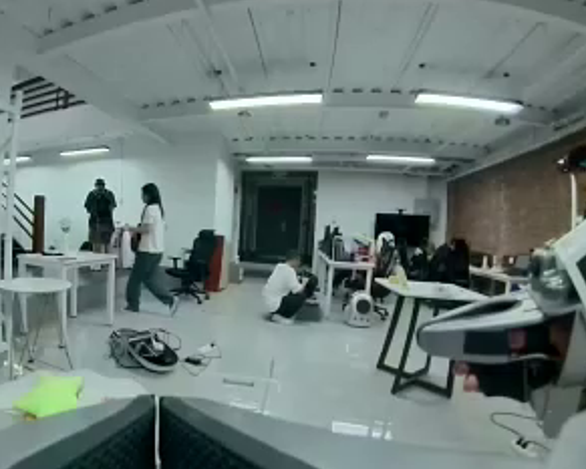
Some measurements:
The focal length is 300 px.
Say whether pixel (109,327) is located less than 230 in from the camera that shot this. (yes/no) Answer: Yes.
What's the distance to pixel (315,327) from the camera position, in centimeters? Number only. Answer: 391.6
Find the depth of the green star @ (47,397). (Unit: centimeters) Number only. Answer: 89.8
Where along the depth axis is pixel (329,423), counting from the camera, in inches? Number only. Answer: 70.4
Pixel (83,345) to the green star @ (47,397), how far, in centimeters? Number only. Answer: 145.3
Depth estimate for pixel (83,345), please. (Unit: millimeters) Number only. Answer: 2103
